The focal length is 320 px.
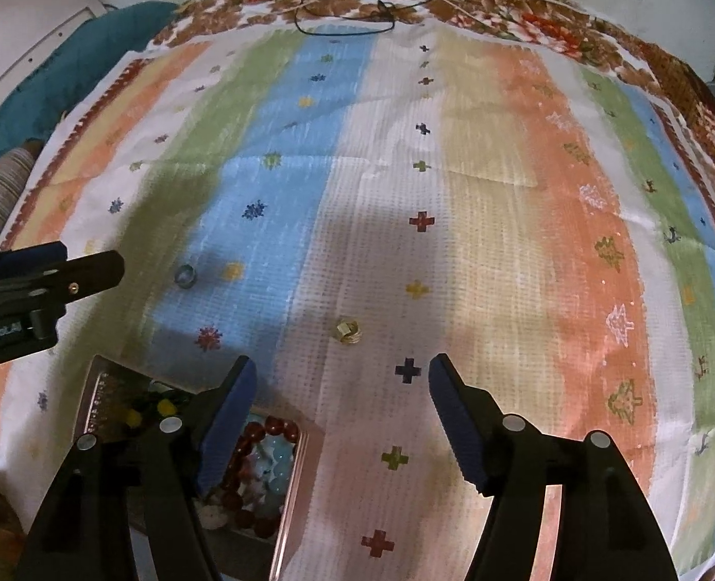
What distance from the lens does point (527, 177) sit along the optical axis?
25.9 centimetres

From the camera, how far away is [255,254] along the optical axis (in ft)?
0.792

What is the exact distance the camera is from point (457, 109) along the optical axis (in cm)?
30.4

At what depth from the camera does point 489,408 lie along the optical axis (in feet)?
0.280

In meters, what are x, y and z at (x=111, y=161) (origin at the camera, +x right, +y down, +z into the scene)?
(-0.340, -0.178, 0.314)

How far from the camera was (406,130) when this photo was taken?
28.5 centimetres

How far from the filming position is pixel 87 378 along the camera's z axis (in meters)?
0.134

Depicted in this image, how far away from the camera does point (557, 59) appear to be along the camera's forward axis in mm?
386

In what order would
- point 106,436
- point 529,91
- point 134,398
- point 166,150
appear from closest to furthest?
1. point 106,436
2. point 134,398
3. point 166,150
4. point 529,91

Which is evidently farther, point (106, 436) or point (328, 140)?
point (328, 140)

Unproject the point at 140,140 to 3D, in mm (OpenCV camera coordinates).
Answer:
(-299, -207, 326)

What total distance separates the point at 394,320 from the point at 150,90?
579mm

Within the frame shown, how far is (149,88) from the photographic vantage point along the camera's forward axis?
0.398m

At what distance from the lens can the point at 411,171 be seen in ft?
0.865

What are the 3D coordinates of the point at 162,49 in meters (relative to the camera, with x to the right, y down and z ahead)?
(-0.470, -0.585, 0.490)

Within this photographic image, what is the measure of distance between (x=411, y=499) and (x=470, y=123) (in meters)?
0.345

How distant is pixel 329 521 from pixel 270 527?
1.44 inches

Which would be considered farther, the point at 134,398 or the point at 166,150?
the point at 166,150

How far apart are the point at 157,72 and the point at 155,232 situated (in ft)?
1.525

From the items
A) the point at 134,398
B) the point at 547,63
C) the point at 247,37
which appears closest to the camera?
the point at 134,398

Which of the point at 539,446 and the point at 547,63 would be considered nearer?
the point at 539,446

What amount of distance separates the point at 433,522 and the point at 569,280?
0.676ft

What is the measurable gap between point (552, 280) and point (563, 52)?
0.574m
